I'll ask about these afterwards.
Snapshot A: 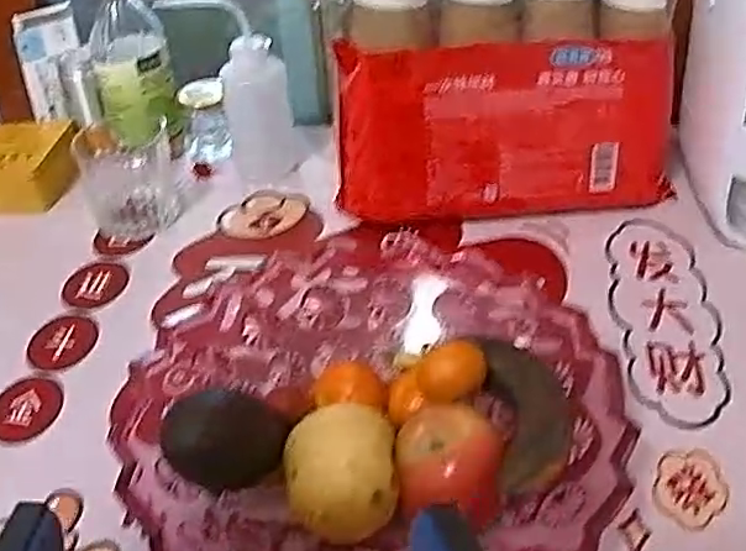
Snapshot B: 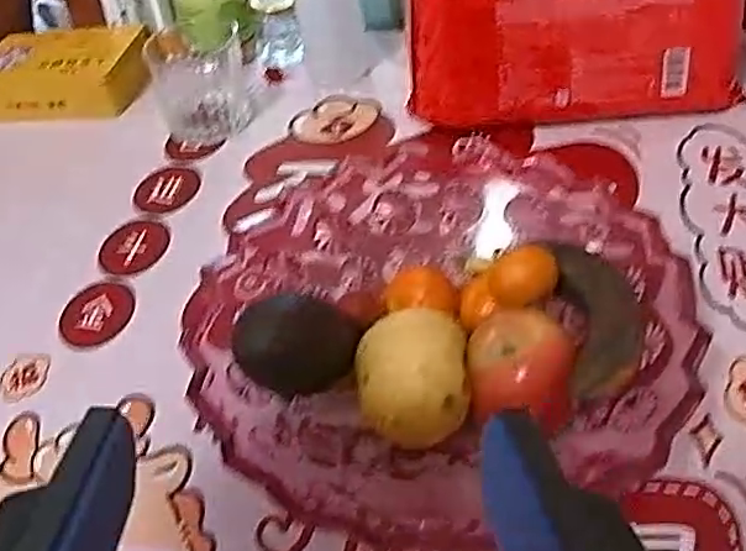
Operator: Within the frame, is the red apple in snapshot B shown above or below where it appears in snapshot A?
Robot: Above
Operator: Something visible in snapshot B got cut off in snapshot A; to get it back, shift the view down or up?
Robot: Down
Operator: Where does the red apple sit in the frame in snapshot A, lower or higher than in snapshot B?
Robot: Lower
